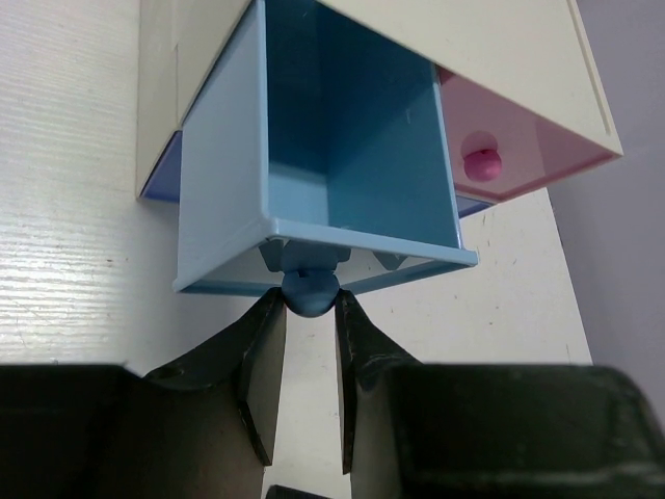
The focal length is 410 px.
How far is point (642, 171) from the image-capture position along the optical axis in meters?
0.49

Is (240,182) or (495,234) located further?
(495,234)

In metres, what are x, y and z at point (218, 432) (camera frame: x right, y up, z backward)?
(-0.017, -0.028, -0.064)

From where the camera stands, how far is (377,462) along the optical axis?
0.181ft

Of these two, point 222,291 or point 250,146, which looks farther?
point 222,291

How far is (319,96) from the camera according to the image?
209 mm

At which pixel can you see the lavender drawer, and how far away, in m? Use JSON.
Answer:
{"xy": [161, 175], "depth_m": 0.203}

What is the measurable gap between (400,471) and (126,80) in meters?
0.27

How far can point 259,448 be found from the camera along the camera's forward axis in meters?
0.10

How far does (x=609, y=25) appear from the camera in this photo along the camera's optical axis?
535mm

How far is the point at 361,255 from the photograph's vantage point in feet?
0.36

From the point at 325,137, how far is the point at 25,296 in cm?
16.0

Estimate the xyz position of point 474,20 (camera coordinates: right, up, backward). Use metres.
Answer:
(0.063, 0.098, -0.170)

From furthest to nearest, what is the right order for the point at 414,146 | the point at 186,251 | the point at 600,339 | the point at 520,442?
the point at 600,339
the point at 414,146
the point at 186,251
the point at 520,442

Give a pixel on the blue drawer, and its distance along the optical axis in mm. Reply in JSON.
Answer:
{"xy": [343, 136], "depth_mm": 192}

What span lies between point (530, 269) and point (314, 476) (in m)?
0.34

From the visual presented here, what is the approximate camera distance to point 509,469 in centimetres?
2.9

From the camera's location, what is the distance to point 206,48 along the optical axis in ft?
0.45

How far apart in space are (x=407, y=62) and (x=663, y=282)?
488 millimetres
